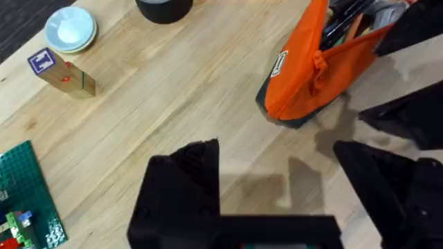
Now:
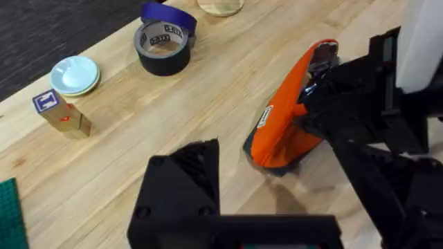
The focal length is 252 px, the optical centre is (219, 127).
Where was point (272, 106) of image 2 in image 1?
[287, 52]
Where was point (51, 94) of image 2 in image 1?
[46, 53]
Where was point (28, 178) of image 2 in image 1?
[41, 140]
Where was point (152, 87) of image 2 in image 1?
[154, 38]
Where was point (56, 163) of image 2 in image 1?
[66, 124]
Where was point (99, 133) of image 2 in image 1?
[104, 92]
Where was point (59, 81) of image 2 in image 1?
[55, 37]
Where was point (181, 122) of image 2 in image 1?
[188, 74]
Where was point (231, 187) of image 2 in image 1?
[244, 141]
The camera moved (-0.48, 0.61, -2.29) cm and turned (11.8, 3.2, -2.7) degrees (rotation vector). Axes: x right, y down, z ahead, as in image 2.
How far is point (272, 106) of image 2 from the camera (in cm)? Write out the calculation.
In image 1: (287, 52)
Lens distortion: small
With the camera's turn undone = (287, 52) rotated by (-11.8, -3.2, 2.7) degrees = (272, 109)
Parallax in y = 109 − 106 = 3 px, too small to triangulate
Depth ≈ 37.5 cm
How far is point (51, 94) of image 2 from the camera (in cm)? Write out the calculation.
In image 1: (46, 53)
Lens distortion: small
With the camera's turn undone = (46, 53) rotated by (-11.8, -3.2, 2.7) degrees = (35, 97)
Parallax in x = 35 − 51 = -16 px
Pixels from centre = 35 − 219 = -184 px
Depth = (focal length × move right − pixels from centre × move ahead) ÷ parallax = (252 × (-0.48) − (-184) × (-2.29)) ÷ (-16) = (-120.96 − 421.36) ÷ (-16) = -542.32 ÷ (-16) = 33.9 cm
